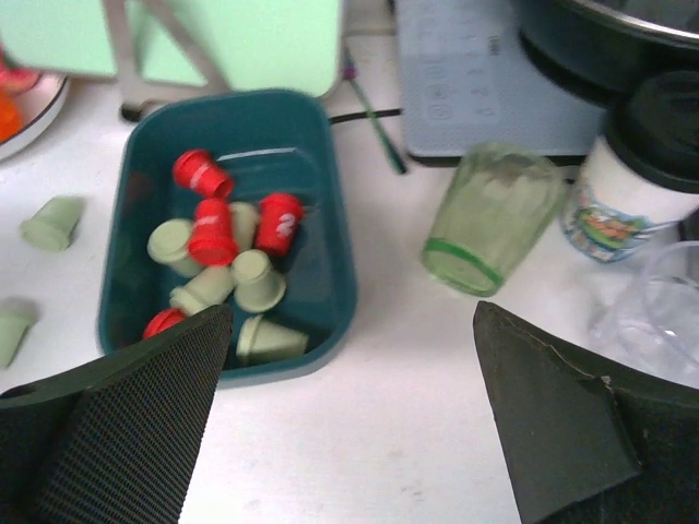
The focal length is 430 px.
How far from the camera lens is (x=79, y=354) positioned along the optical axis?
32.0 cm

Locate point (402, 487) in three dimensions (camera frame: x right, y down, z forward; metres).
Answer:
(0.031, 0.141, 0.271)

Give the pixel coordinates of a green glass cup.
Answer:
(486, 224)

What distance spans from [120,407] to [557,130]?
0.37m

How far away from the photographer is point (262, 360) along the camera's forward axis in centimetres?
28.7

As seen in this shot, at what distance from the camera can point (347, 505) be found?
267mm

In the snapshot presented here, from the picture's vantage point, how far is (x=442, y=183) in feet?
1.27

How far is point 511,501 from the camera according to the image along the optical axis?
0.870ft

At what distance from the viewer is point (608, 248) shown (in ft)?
1.06

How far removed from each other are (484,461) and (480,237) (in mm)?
147

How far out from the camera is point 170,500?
0.10 meters

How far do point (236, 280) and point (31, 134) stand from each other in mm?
277

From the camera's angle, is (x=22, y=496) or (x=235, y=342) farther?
(x=235, y=342)

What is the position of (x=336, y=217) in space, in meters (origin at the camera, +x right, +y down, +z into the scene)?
(-0.011, -0.033, 0.305)

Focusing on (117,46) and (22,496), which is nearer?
(22,496)

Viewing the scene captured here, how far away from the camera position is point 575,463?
8.3 centimetres

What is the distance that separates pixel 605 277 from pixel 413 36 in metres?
0.28

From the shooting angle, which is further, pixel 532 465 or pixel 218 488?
pixel 218 488
